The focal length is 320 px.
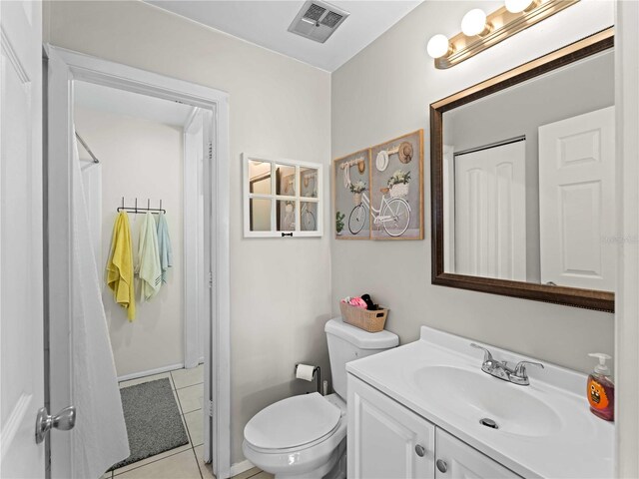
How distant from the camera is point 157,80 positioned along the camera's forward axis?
154cm

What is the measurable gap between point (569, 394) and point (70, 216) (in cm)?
199

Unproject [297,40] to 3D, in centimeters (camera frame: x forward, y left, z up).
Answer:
(178, 13, 111)

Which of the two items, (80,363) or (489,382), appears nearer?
(489,382)

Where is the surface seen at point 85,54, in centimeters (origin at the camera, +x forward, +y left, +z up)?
(138, 101, 80)

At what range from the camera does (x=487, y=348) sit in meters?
1.23

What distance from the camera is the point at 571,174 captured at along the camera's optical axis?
40.6 inches

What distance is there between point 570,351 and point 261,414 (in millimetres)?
1327

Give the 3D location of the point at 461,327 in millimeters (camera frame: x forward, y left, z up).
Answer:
(1349, -600, -372)

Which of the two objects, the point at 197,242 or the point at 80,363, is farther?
the point at 197,242

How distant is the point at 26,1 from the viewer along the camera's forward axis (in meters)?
0.61

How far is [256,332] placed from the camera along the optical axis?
6.05ft

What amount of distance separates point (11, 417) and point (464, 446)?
97 centimetres

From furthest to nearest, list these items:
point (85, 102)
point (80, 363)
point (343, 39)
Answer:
point (85, 102), point (343, 39), point (80, 363)

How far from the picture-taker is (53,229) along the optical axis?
52.5 inches

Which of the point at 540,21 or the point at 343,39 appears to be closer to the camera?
the point at 540,21

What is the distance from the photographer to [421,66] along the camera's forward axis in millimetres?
1501

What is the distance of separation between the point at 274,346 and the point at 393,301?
30.2 inches

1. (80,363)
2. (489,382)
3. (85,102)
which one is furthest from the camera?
(85,102)

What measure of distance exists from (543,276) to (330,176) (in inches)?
53.1

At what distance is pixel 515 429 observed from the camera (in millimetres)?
1031

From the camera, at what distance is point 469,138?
1322 millimetres

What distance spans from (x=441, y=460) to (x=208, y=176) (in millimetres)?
1674
